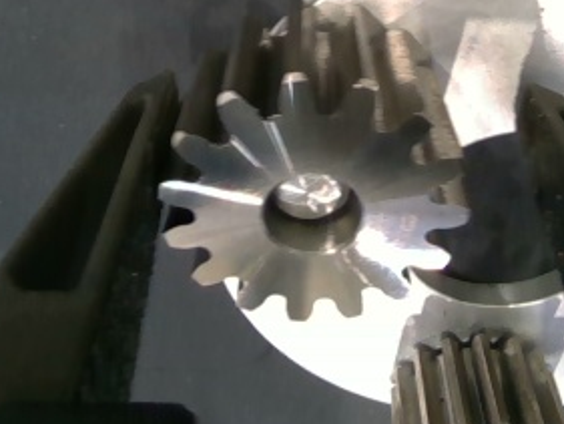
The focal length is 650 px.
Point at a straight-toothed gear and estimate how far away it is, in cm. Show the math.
Pixel: (480, 418)
Opposite edges: (394, 399), (558, 399)
Size in the image = 558 - 394 = 164 px
Actual size: about 3.9 cm
Depth = focal length * actual size / size in the image = 650 * 3.9 / 164 = 15.5 cm
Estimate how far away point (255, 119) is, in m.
0.093
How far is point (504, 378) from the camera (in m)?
0.154
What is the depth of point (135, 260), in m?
0.091
